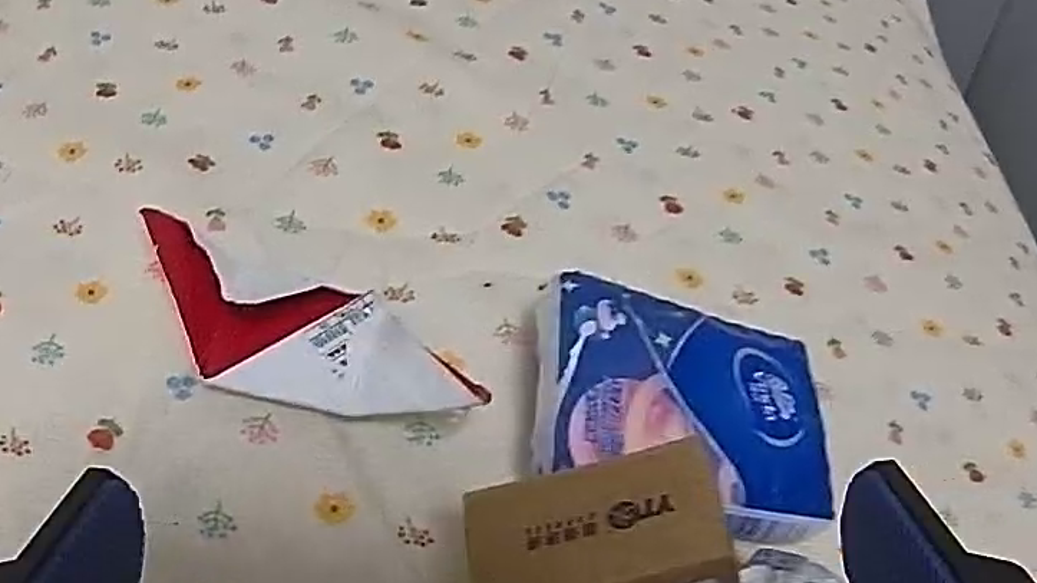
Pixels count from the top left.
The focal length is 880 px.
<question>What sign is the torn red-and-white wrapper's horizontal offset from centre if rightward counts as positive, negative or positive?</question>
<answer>negative</answer>
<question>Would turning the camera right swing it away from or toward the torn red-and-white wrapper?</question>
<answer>away from</answer>
